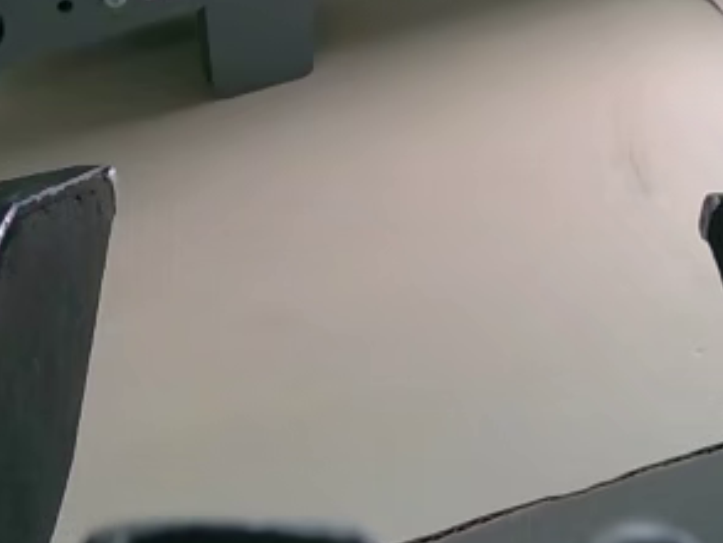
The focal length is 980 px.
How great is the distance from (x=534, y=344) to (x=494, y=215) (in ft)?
0.164

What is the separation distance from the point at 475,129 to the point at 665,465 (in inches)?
5.20

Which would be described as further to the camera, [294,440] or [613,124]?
[613,124]

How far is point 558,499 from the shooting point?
0.794 feet

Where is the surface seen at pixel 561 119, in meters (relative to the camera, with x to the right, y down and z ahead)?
(0.070, -0.053, 0.337)

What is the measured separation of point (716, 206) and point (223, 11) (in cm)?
23.0

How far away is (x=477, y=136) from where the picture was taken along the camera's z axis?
12.95 inches

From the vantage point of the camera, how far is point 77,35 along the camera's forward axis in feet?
0.927

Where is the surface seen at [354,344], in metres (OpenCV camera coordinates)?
(-0.002, 0.019, 0.268)

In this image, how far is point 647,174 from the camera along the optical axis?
321mm

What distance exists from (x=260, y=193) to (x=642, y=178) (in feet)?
0.409

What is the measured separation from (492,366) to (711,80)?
165 millimetres

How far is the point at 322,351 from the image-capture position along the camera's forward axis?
0.265m

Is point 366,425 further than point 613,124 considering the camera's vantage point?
No

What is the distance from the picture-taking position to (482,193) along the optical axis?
31.1 cm

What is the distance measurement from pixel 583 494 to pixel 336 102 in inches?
6.22

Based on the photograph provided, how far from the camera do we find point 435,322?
274 mm

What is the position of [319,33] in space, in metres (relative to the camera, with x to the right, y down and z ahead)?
(-0.016, -0.090, 0.362)

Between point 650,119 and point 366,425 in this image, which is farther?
point 650,119

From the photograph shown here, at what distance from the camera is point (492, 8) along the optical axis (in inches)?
14.93

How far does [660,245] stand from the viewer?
30.0 cm
